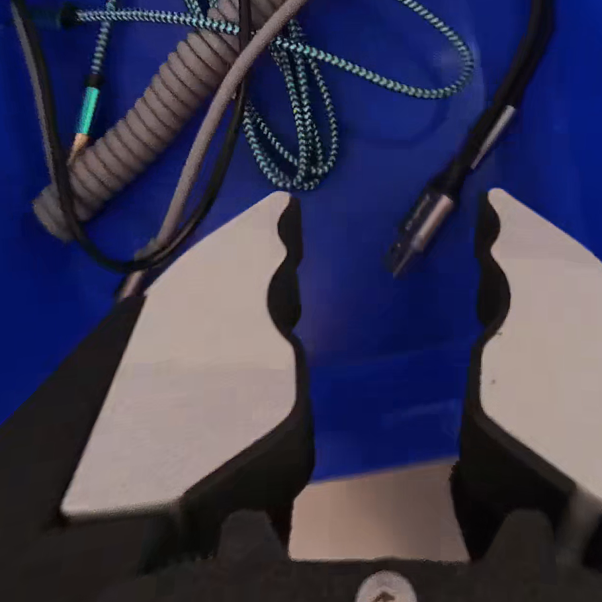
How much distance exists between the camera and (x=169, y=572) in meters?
0.06

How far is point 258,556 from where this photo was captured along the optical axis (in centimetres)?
6.1

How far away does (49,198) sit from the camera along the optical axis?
0.613 feet

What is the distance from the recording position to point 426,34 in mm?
175

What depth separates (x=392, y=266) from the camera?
0.18 m

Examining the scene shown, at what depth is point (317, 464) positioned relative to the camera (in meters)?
0.15

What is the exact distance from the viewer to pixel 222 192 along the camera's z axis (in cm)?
20.0

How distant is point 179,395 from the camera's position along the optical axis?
0.08m

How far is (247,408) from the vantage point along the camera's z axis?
3.03 inches
